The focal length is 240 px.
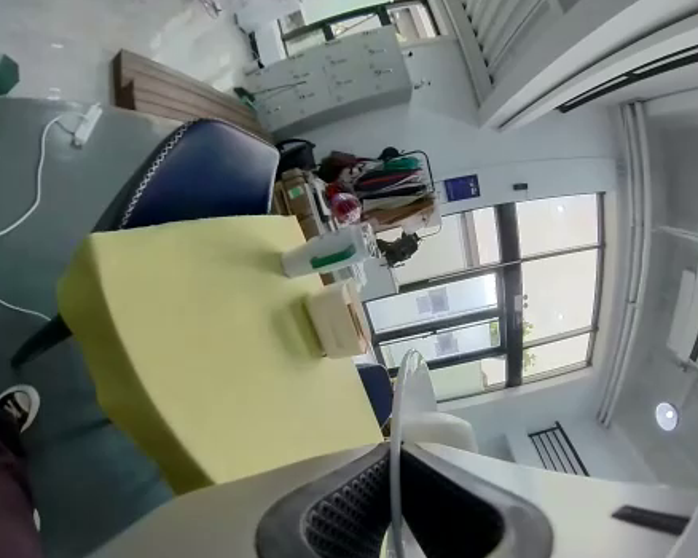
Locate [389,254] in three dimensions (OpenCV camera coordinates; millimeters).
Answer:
(498, -315, 3011)

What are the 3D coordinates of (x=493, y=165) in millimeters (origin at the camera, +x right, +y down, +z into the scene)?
(1848, -1617, 2838)

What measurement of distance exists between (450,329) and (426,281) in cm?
96.9

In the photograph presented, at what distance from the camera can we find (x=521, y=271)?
130.30 inches

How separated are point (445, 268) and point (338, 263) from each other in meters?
3.364

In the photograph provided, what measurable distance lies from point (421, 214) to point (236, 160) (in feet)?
8.666

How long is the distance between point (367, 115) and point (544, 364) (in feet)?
17.423

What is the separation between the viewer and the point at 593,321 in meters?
3.210

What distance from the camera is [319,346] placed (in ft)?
2.295

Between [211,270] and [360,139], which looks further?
[360,139]

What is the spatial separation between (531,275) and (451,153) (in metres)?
2.292

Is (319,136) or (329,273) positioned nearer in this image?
(329,273)

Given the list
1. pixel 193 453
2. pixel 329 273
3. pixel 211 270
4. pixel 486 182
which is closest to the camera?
pixel 193 453

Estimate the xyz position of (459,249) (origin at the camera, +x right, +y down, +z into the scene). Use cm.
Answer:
(166.1, -49.4, 347.1)

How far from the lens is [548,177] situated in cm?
270.0

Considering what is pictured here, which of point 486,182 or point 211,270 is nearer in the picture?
point 211,270

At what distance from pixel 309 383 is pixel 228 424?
28.3 cm

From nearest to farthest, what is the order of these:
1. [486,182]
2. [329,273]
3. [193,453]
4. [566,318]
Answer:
1. [193,453]
2. [329,273]
3. [486,182]
4. [566,318]

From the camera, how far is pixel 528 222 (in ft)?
10.289

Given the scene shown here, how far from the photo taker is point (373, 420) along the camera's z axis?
955mm

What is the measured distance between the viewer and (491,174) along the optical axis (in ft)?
9.441

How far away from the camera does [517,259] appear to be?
128.91 inches

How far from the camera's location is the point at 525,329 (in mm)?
3550
